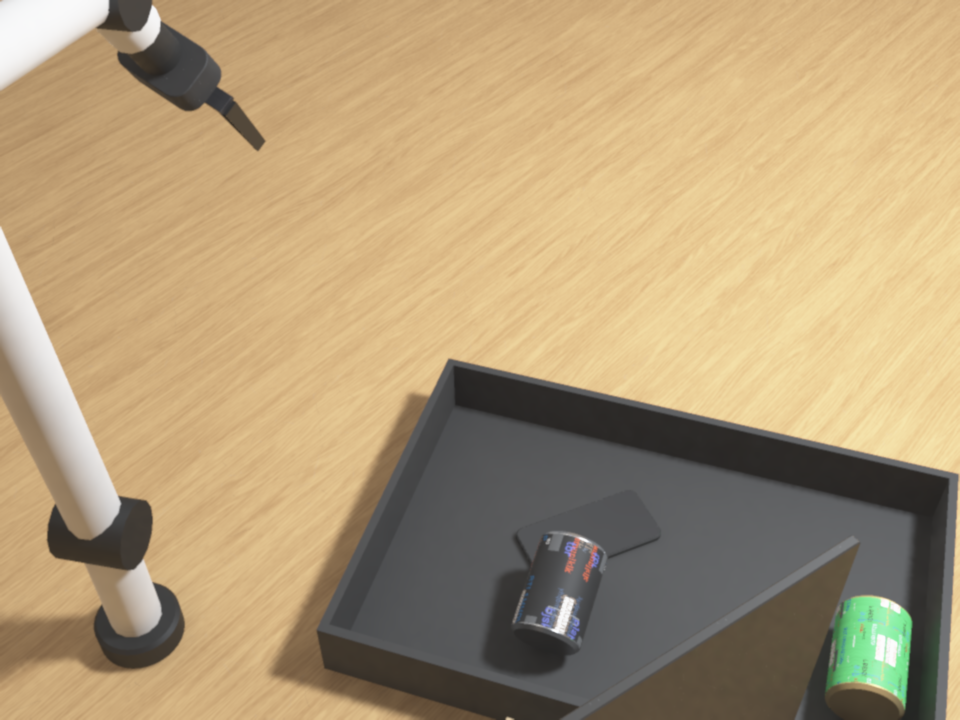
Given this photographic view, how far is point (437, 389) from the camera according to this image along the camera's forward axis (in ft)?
4.574

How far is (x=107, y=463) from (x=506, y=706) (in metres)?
0.589

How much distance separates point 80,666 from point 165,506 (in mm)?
215

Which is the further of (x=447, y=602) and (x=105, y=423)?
(x=105, y=423)

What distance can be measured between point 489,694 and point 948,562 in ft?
1.628

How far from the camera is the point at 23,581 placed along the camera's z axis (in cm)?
129.9

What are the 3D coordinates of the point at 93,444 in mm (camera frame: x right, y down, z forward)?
(-340, 74, 1027)

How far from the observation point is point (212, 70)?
3.727ft

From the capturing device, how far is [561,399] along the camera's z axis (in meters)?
1.403

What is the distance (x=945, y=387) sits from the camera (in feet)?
4.885

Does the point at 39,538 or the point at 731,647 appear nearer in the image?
the point at 731,647

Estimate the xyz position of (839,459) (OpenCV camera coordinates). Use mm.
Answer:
(408, 113, 1325)

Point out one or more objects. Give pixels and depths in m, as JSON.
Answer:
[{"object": "can", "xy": [559, 593], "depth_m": 1.181}]

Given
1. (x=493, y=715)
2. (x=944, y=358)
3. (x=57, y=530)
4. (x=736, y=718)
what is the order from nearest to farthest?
(x=736, y=718) < (x=57, y=530) < (x=493, y=715) < (x=944, y=358)

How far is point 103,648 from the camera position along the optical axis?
1.208 meters

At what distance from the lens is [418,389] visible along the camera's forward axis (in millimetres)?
1497

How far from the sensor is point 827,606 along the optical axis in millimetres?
826

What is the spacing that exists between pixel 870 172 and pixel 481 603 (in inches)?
38.68
